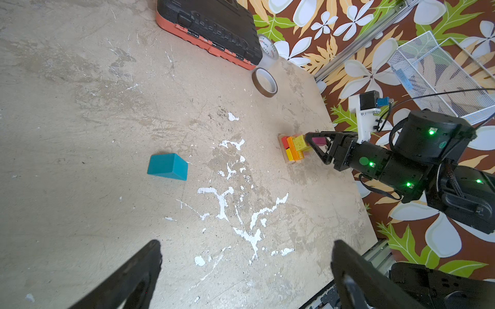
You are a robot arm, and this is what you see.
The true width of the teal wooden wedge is 3.5 cm.
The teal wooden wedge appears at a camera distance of 25.6 cm.
